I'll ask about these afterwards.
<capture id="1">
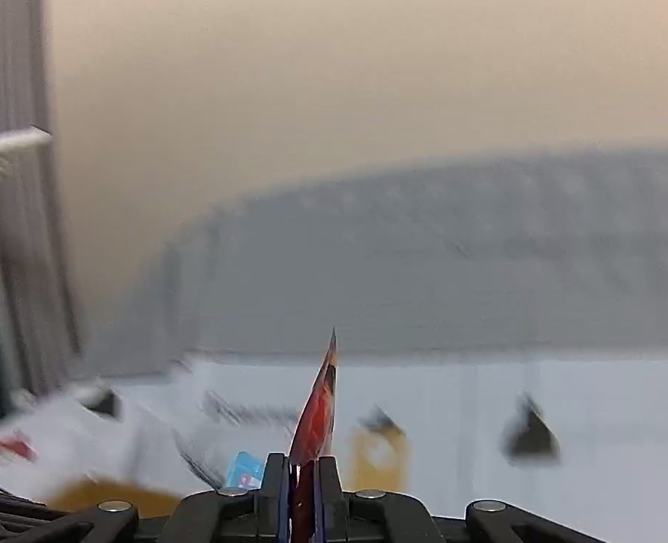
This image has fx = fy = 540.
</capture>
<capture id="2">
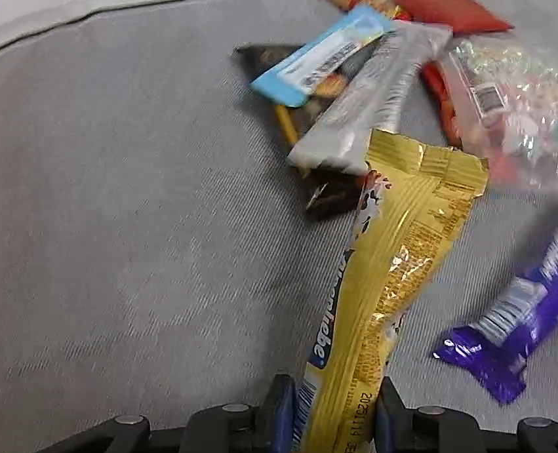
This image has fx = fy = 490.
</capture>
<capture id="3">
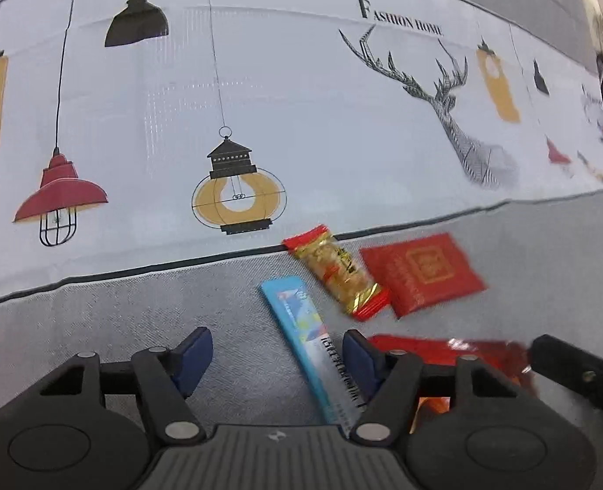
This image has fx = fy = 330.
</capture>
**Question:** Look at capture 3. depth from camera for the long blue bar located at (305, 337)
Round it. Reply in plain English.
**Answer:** Measured from the camera, the long blue bar located at (305, 337) is 16 centimetres away.

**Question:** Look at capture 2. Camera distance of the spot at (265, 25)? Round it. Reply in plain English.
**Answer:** The depth at the spot at (265, 25) is 28 centimetres.

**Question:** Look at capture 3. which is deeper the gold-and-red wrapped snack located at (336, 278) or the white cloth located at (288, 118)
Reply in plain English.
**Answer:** Between the gold-and-red wrapped snack located at (336, 278) and the white cloth located at (288, 118), the one lying at greater depth is the white cloth.

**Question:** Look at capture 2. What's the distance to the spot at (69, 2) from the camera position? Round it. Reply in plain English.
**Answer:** Seen from the camera, the spot at (69, 2) lies at a depth of 27 centimetres.

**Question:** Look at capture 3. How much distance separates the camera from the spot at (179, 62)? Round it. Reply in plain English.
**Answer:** As far as I can tell, the spot at (179, 62) is 22 centimetres from the camera.

